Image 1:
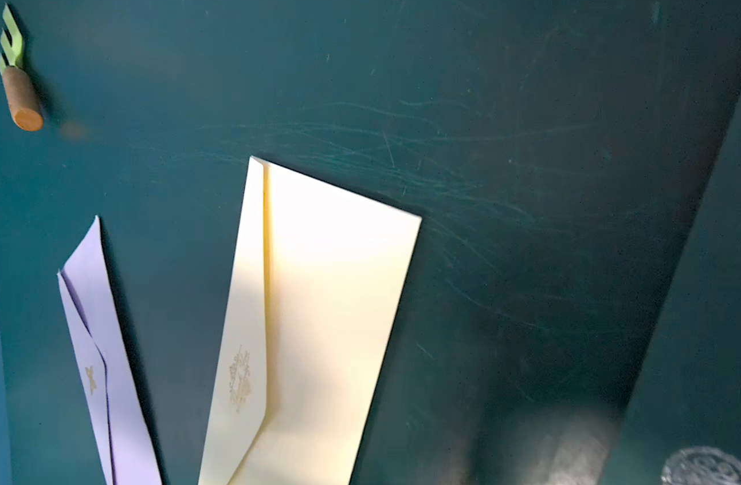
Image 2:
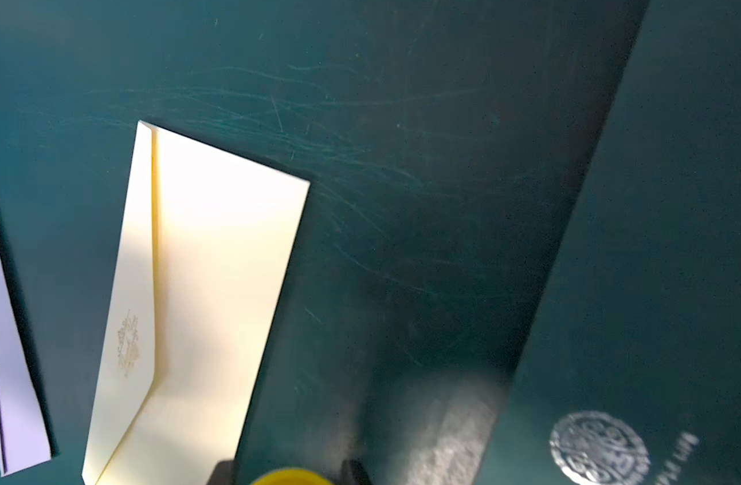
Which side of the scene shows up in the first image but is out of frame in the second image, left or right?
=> Left.
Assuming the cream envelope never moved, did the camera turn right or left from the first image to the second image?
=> Right.
